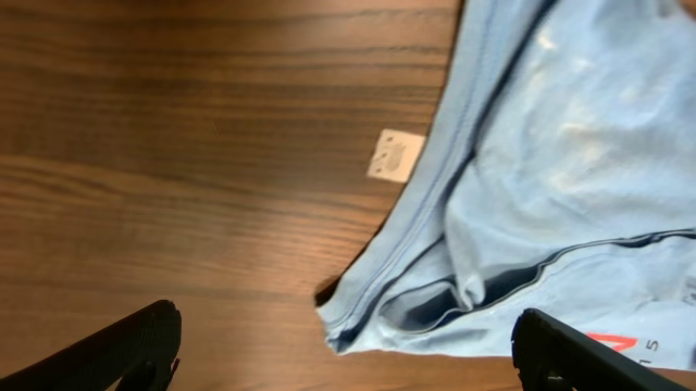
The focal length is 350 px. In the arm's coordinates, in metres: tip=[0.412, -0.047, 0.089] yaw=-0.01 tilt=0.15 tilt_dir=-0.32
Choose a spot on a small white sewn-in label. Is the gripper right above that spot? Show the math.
Small white sewn-in label: pixel (399, 144)
Going straight down, the gripper lands at: (319, 170)
Gap right in the picture ~ 0.041 m
Gap up in the picture ~ 0.012 m
Picture right, in the arm's axes = (cos(yaw), sin(yaw)) = (cos(-0.01), sin(-0.01)) = (1.000, -0.010)
Picture up, in the arm's axes = (-sin(yaw), cos(yaw)) = (0.010, 1.000)
Move = gap right * picture right + gap up * picture up = 0.041 * (1.000, -0.010) + 0.012 * (0.010, 1.000) = (0.041, 0.012) m
Goal = tip + move = (0.412, -0.047) + (0.041, 0.012) = (0.453, -0.035) m
Length of the move = sqrt(0.041**2 + 0.012**2) = 0.043 m
Lined up (within 0.02 m)? 0.043 >= 0.02, so no
